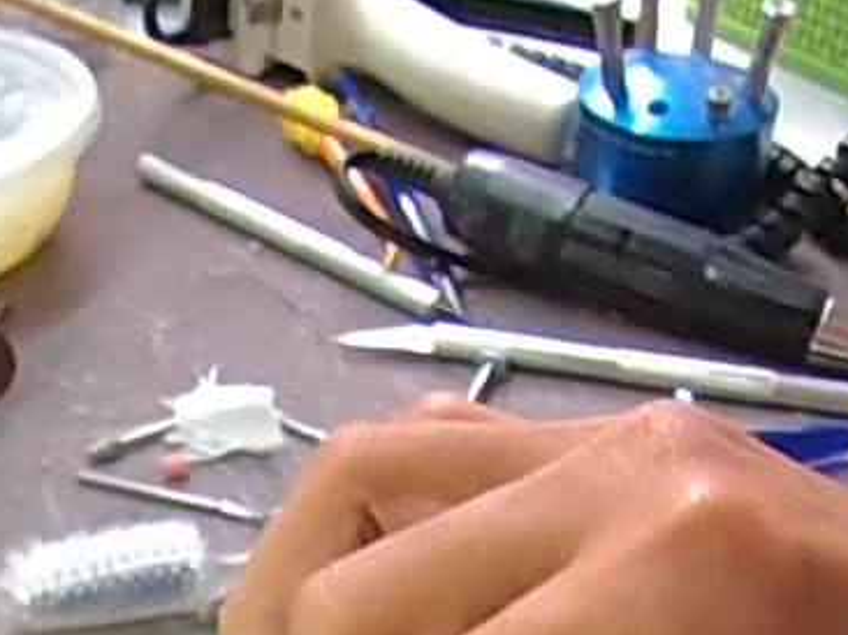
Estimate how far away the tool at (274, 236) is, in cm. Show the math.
Edge pixels: (135, 162), (446, 314)
True size across the line of sight ~ 9.9 cm
Size in the image = sqrt((446 - 135)**2 + (314 - 162)**2) = 346 px
Focal length ~ 1300 px
Distance = focal length * true size / size in the image = 1300 * 9.9 / 346 = 37.2 cm
